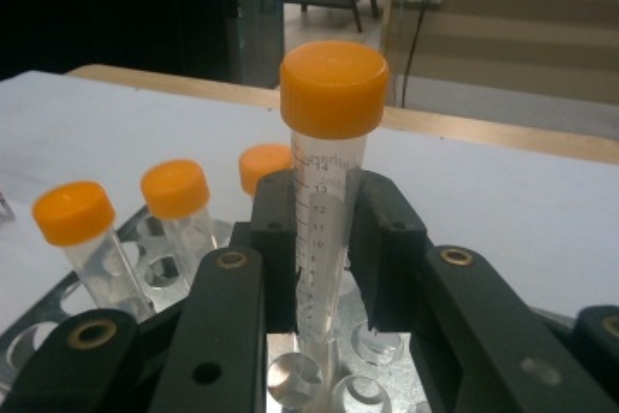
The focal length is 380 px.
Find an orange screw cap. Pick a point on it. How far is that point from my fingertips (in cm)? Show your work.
Where the fingertips would meet: pixel (324, 228), depth ≈ 11.2 cm
Orange screw cap: pixel (176, 190), depth ≈ 11.8 cm
Forward = object depth - fingertip depth = 11.8 - 11.2 = 0.6 cm
Right of the fingertips ≈ -4.6 cm
Down from the fingertips ≈ -1.2 cm
Straight-line distance = sqrt(forward^2 + right^2 + down^2) = sqrt(0.6^2 + (-4.6)^2 + (-1.2)^2) = 4.8 cm
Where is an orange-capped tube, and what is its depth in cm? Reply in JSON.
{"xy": [74, 214], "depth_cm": 11.0}
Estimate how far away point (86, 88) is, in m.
0.516
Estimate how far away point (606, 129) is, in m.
1.843
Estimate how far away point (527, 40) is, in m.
1.278
